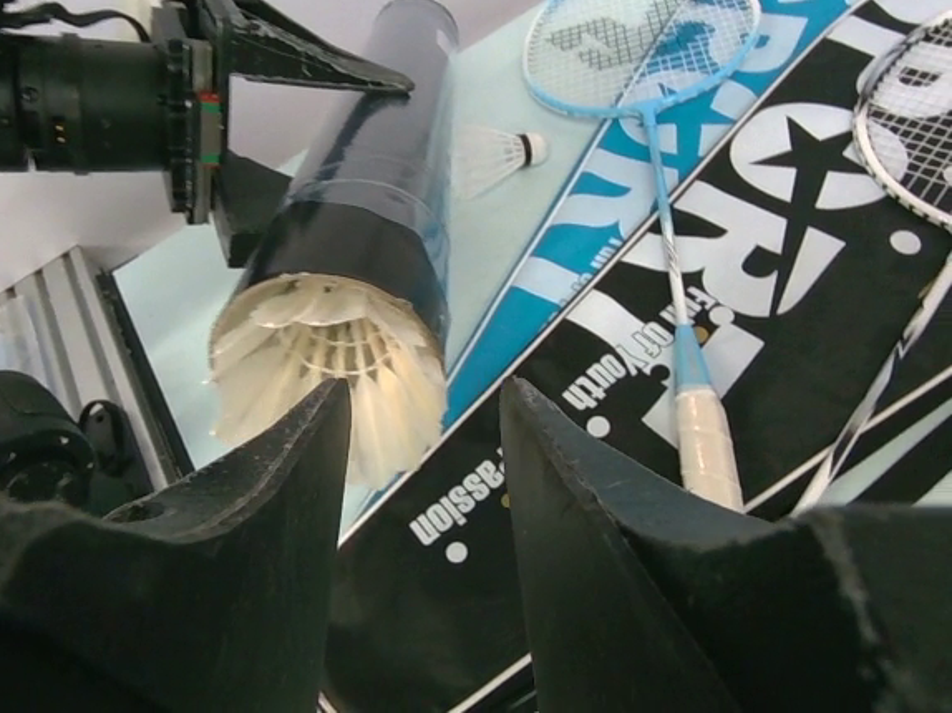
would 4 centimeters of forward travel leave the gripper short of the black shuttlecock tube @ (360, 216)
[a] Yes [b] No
a
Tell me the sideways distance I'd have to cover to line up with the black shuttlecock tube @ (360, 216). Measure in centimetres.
1.9 centimeters left
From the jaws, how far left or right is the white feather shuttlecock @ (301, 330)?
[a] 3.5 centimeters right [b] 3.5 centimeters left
b
